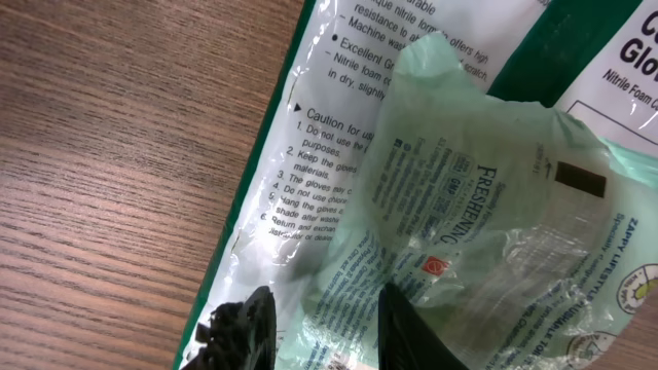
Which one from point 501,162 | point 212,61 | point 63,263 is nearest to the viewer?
point 501,162

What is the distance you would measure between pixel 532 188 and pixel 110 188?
0.383ft

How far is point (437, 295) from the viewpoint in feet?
0.279

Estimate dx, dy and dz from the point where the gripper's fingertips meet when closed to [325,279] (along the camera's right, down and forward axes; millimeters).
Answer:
(-1, -5, 8)

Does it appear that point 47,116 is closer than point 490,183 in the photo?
No

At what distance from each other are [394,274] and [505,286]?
0.026 m

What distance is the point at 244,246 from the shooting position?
0.368 feet

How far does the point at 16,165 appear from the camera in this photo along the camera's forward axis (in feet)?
0.326

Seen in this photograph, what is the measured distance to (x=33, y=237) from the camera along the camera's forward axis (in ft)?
0.357

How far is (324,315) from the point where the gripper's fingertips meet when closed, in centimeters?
1.1

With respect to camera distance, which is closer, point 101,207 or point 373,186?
point 373,186

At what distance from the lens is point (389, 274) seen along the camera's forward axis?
8.7cm

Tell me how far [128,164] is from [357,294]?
8.0 cm

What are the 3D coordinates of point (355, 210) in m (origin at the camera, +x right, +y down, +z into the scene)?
(0.007, 0.007, 0.096)

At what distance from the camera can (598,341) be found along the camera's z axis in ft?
0.263

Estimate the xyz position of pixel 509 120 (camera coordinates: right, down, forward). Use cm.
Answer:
(3.8, -1.4, 7.1)

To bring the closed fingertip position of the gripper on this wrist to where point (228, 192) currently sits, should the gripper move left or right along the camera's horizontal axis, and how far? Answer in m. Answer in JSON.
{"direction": "left", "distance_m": 0.032}

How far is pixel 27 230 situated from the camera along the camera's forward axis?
108 millimetres

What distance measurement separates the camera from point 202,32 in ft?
0.293

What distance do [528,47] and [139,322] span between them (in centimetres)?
15.7

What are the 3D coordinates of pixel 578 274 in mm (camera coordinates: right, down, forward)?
(55, 20, 73)

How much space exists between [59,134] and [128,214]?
0.030 m

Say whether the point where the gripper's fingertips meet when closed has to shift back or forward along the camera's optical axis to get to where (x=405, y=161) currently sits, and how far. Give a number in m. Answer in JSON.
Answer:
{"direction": "back", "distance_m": 0.020}

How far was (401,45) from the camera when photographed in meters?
0.085

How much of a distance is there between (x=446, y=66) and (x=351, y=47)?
0.96 inches

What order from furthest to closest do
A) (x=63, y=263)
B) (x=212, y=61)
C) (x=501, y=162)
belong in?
(x=63, y=263)
(x=212, y=61)
(x=501, y=162)

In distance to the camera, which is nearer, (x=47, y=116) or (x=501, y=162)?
(x=501, y=162)
